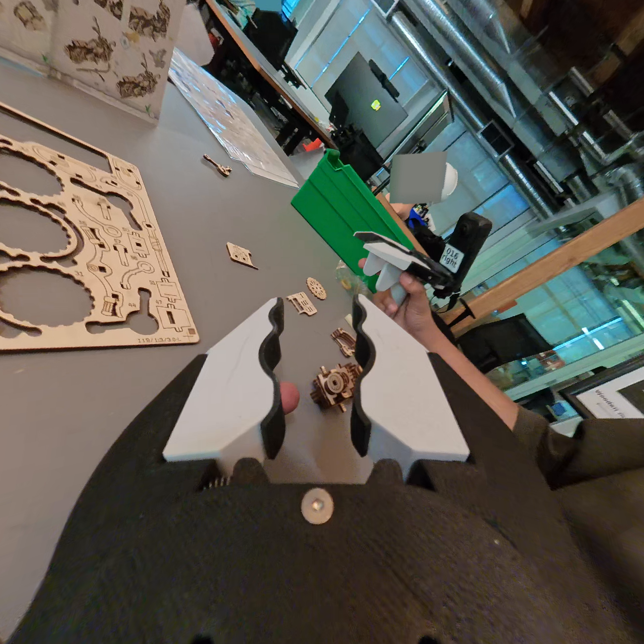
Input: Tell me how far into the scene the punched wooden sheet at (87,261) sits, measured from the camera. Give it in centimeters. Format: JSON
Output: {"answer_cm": 14.4}
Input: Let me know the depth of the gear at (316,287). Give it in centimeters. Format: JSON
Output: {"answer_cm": 34.7}
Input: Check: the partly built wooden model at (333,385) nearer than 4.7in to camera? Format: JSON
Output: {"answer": false}
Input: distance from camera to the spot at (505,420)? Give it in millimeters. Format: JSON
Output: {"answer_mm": 363}
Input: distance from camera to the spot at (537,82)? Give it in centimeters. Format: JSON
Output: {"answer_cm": 334.5}
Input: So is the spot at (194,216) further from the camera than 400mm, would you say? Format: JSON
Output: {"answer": false}
